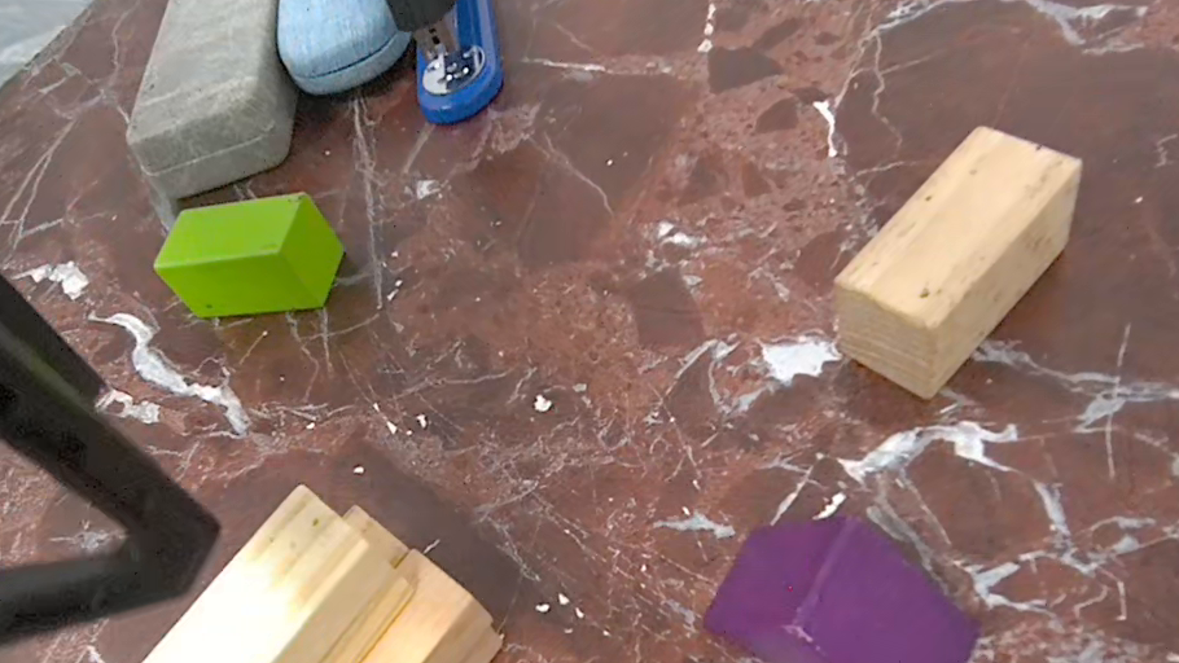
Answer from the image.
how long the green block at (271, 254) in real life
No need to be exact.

7 centimetres

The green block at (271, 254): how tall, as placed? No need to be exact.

3 centimetres

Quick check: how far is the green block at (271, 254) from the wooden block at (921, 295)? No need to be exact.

22 centimetres

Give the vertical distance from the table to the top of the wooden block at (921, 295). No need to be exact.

3 centimetres

